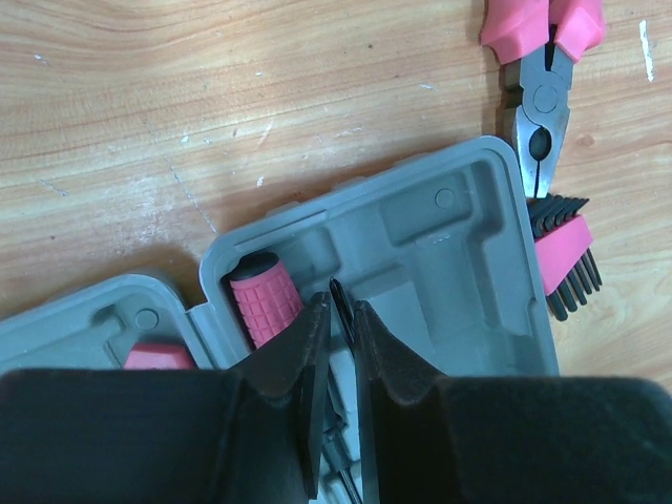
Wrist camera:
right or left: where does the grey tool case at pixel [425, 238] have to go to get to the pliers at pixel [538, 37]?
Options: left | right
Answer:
right
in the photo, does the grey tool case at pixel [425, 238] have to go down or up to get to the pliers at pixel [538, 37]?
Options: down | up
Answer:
up
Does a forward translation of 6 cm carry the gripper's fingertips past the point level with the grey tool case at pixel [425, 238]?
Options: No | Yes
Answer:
Yes
